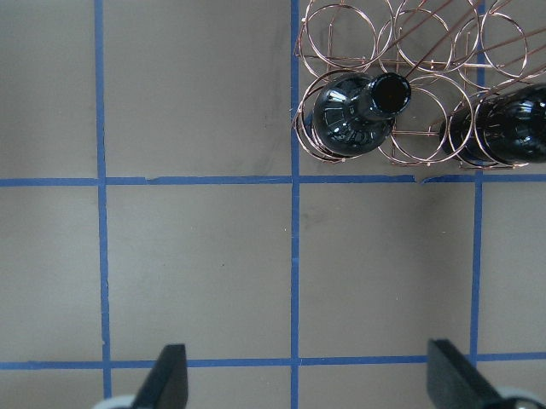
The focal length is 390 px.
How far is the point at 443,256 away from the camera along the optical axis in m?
0.516

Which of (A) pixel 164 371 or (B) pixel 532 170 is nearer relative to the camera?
(A) pixel 164 371

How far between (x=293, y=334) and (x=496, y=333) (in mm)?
270

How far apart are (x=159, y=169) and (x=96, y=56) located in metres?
0.159

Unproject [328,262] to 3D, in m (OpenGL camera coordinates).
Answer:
(0.066, -0.078, -0.512)

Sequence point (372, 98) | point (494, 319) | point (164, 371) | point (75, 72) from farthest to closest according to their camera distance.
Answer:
point (494, 319), point (75, 72), point (372, 98), point (164, 371)

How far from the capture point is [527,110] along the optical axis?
345 mm

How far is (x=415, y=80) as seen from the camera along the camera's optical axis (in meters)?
0.502

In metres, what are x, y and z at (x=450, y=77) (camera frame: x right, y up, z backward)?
(0.221, 0.160, -0.503)

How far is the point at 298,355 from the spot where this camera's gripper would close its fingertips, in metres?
0.388

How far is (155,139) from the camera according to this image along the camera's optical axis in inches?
19.54

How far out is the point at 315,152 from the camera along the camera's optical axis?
1.613 feet

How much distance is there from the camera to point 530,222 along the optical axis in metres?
0.516

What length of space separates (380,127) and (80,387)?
1.633 feet

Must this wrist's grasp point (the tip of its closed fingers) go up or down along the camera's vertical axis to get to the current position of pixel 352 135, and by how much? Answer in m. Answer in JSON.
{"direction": "up", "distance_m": 0.116}

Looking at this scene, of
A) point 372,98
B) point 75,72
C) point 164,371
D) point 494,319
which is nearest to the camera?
point 164,371

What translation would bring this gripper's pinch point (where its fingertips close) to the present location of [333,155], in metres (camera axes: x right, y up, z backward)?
(0.048, 0.109, -0.258)

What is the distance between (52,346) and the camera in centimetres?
51.1

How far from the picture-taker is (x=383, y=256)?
1.686ft

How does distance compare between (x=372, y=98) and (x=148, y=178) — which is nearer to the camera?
(x=372, y=98)

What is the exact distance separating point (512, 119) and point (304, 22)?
9.95 inches

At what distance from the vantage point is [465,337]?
0.524 m

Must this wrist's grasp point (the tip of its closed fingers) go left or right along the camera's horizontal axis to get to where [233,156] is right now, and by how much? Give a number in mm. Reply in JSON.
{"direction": "left", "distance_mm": 68}

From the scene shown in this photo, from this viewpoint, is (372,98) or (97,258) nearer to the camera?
(372,98)

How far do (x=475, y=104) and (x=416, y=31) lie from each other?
139mm

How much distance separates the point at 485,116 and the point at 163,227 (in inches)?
15.27

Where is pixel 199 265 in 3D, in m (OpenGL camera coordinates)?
(-0.102, -0.082, -0.508)
